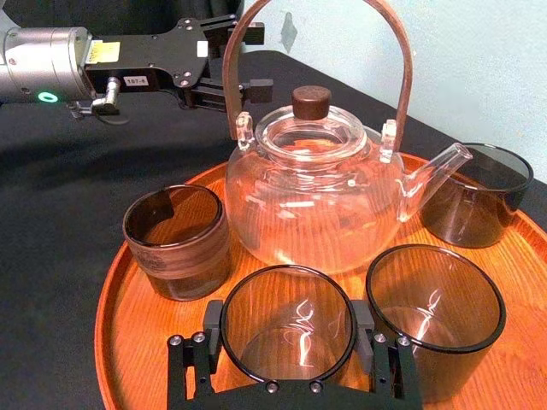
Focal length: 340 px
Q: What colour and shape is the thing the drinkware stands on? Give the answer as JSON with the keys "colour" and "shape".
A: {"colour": "orange", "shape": "round"}
Q: what is distance between point (44, 345) and point (98, 202)
Use metres. Answer in JSON.
A: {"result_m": 0.167}
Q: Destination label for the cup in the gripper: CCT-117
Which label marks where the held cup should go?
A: CCT-117
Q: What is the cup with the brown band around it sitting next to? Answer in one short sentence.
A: It is next to the clear teapot.
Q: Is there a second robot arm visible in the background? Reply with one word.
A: Yes
Q: Need depth of point (487, 90) from the camera. Use metres. Answer in JSON.
A: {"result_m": 0.367}
Q: What is the depth value of point (98, 202), in metres? Answer in JSON.
A: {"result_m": 0.360}
Q: Who is nearer to the camera, the round wooden tray @ (129, 342) or point (47, 132)? Answer in JSON.
A: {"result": "round wooden tray @ (129, 342)"}
